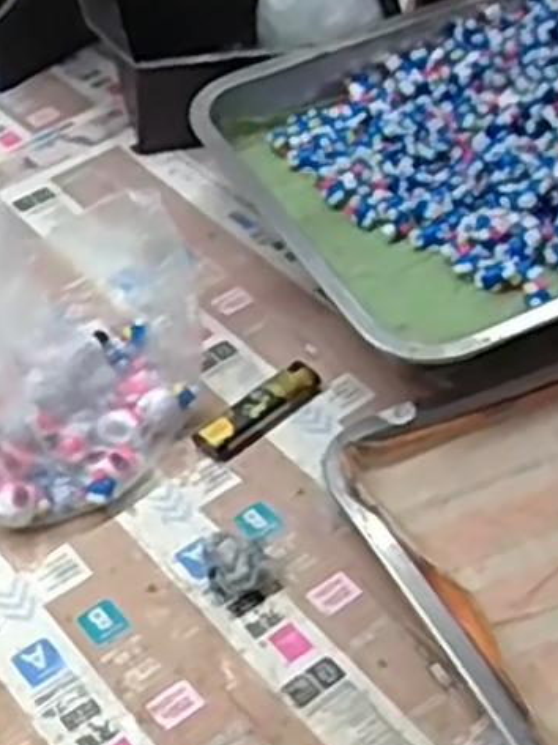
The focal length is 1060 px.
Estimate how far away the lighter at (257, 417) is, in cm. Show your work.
Endpoints: (203, 452), (315, 370)
Real size ≈ 7.5 cm
Apparent size = √((315 - 203)² + (452 - 370)²) = 139 px
Depth = focal length × real size / apparent size = 1060 × 7.5 / 139 = 57.2 cm
